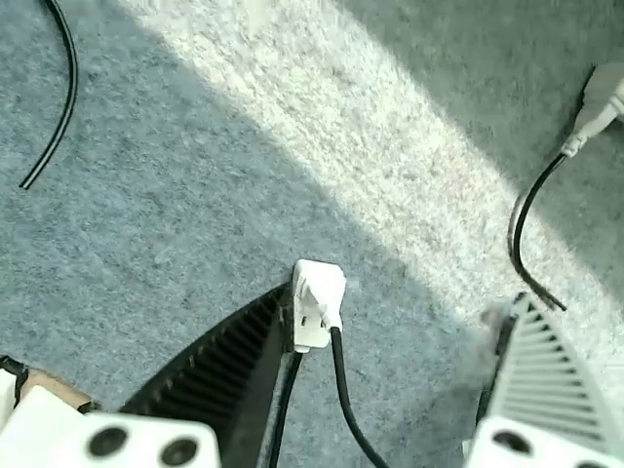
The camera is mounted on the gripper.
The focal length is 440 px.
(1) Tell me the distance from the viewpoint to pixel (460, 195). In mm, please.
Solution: Roughly 283 mm.
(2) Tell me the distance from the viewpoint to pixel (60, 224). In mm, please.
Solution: Roughly 237 mm.
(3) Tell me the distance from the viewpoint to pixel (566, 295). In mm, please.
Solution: Roughly 324 mm.
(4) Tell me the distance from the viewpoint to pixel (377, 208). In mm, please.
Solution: Roughly 274 mm.
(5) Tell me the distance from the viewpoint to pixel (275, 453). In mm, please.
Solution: Roughly 305 mm.
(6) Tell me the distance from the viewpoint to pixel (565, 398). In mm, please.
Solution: Roughly 80 mm.
